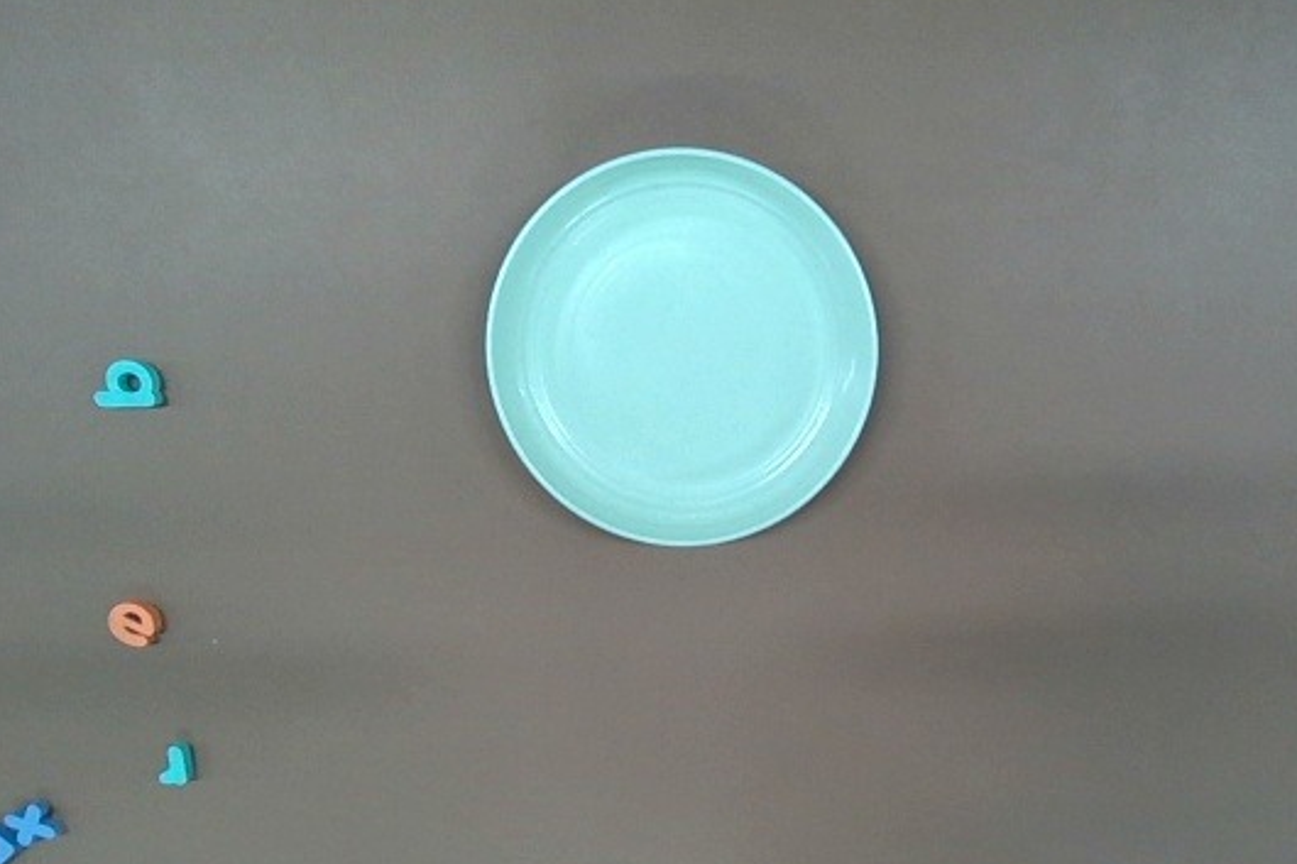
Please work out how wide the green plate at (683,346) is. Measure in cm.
approx. 19.8 centimetres
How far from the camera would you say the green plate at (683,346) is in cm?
approx. 49.9 centimetres
